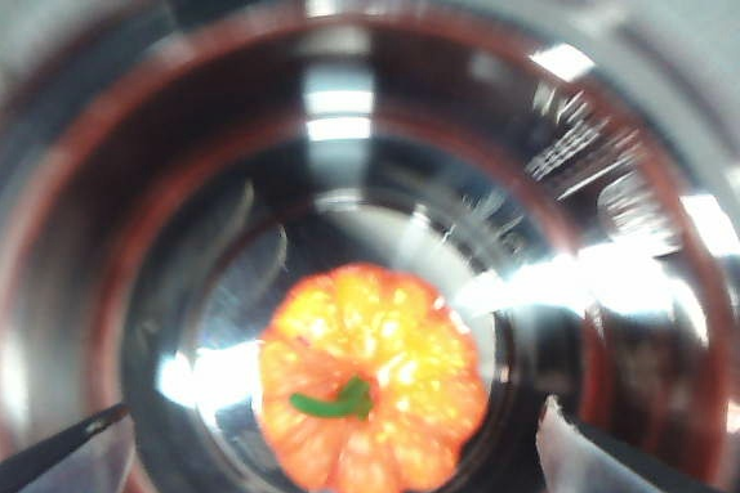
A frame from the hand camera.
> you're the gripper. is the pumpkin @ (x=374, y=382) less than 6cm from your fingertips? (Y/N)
Y
